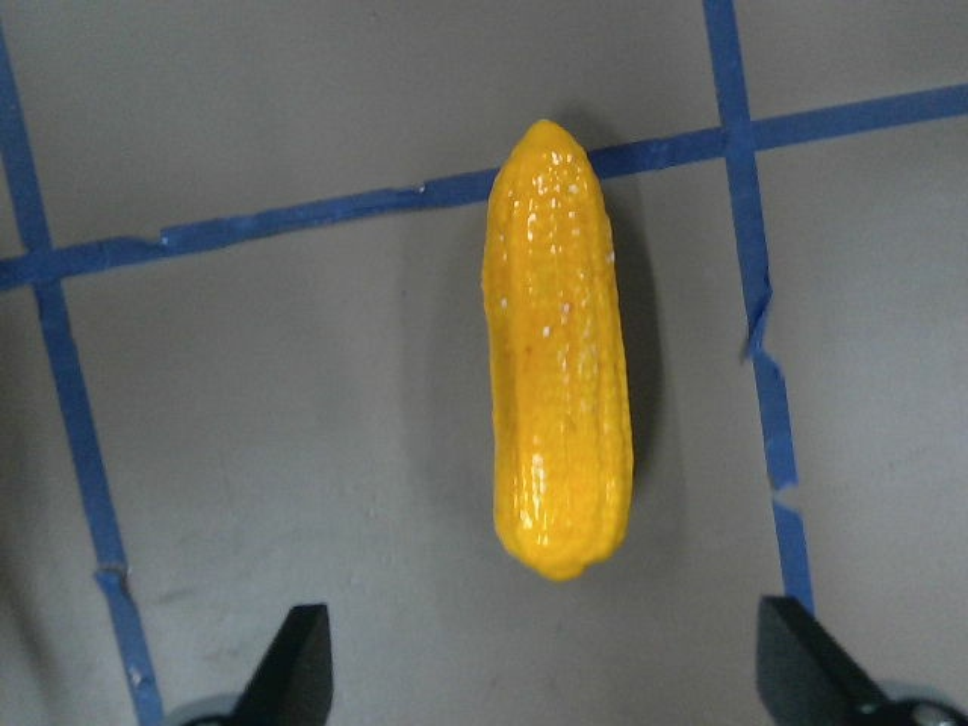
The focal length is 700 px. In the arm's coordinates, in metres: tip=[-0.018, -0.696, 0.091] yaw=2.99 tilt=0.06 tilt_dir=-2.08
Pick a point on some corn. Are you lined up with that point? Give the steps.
Corn: pixel (560, 389)
Spot straight below the gripper: (526, 556)
Error right in the picture ≈ 0.011 m
Error up in the picture ≈ 0.049 m
Picture right, in the arm's axes = (cos(yaw), sin(yaw)) = (cos(2.99), sin(2.99)) = (-0.989, 0.151)
Picture up, in the arm's axes = (-sin(yaw), cos(yaw)) = (-0.151, -0.989)
Move = error right × picture right + error up × picture up = 0.011 × (-0.989, 0.151) + 0.049 × (-0.151, -0.989) = (-0.018, -0.047) m
Target = tip + move = (-0.018, -0.696) + (-0.018, -0.047) = (-0.036, -0.743) m
Length of the move = √((-0.018)² + (-0.047)²) = 0.050 m
Lined up (within 0.02 m)? 0.050 ≥ 0.02, so no
